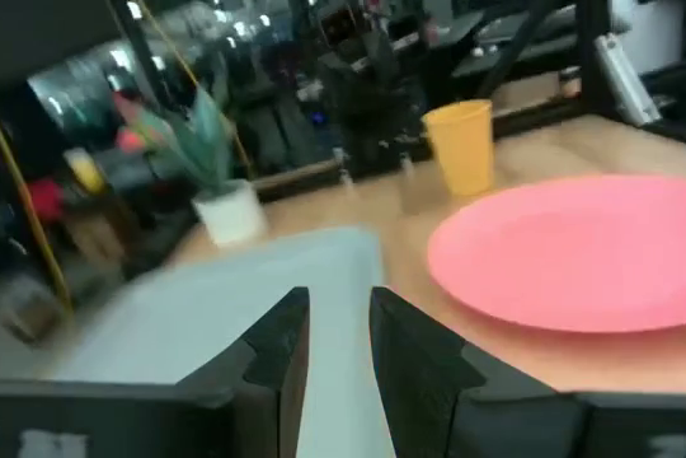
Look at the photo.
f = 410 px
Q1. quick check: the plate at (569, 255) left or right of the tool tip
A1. For the plate at (569, 255), it's right.

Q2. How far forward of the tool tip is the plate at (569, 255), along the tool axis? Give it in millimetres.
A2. 261 millimetres in the pointing direction.

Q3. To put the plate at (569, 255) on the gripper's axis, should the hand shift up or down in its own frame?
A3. Go down.

